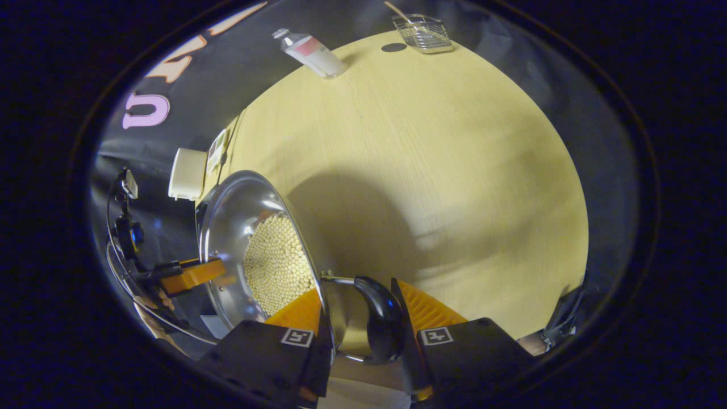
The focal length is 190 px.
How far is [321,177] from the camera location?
0.886 feet

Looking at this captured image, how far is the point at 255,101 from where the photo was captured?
0.421m

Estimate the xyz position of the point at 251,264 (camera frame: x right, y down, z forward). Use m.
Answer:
(-0.186, 0.104, 0.252)

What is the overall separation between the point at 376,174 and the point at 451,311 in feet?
0.641

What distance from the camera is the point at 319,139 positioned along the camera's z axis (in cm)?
27.9

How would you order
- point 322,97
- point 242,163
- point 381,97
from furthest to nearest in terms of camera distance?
point 242,163, point 322,97, point 381,97

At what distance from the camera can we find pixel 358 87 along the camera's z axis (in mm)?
256

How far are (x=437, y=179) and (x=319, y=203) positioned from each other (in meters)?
0.170

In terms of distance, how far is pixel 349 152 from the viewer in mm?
253

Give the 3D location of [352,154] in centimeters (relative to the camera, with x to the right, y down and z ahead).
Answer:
(-1.5, -9.0, 25.1)

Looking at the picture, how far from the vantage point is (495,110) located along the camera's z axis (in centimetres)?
16.5

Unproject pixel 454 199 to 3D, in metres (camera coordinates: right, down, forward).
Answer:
(0.104, -0.013, 0.191)

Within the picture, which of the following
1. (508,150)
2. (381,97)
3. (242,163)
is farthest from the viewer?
(242,163)

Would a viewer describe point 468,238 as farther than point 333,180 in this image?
No

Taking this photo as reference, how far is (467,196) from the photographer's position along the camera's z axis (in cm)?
18.4

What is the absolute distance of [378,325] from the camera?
89mm

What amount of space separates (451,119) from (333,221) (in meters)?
0.231

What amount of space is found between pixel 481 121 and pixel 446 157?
84 millimetres

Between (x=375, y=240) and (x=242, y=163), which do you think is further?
(x=242, y=163)

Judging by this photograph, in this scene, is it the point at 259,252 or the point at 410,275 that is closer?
the point at 410,275

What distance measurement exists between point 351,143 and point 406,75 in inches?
6.81

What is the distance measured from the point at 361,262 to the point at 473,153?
214mm

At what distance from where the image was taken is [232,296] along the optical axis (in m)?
0.234
